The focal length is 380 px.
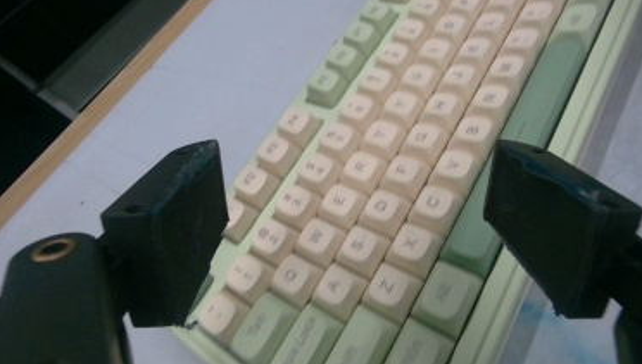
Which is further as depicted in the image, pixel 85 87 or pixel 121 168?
pixel 85 87

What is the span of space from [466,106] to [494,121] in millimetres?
18

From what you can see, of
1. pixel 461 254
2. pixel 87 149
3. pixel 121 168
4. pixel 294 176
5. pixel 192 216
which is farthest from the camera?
pixel 87 149

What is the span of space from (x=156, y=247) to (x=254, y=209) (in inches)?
4.21

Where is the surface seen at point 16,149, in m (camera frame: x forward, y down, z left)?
(1.392, -0.118, 1.098)

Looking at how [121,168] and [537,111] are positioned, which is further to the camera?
[121,168]

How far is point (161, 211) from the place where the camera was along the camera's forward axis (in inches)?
2.91

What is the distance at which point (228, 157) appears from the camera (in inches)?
10.21

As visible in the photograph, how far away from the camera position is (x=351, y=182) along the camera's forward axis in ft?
0.550

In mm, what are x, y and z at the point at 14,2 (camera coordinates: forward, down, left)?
(1261, -581, 990)

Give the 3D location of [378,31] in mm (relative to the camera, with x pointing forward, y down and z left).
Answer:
(212, -85, -33)

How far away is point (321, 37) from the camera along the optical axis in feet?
0.964

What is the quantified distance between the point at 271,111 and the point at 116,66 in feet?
5.021

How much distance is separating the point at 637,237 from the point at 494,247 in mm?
65

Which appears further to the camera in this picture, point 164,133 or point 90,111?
point 90,111

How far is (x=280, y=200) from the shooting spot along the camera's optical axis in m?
0.171

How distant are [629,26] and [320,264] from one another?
17.7 centimetres

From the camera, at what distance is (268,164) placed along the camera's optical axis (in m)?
0.185

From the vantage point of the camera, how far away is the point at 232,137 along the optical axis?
270 mm

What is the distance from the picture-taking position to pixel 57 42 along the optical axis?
137.3 centimetres

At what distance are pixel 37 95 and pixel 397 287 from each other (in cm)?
164.0

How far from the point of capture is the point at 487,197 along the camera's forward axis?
0.102 m

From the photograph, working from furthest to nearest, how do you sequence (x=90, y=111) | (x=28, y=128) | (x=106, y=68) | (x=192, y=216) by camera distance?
(x=106, y=68) > (x=28, y=128) > (x=90, y=111) > (x=192, y=216)
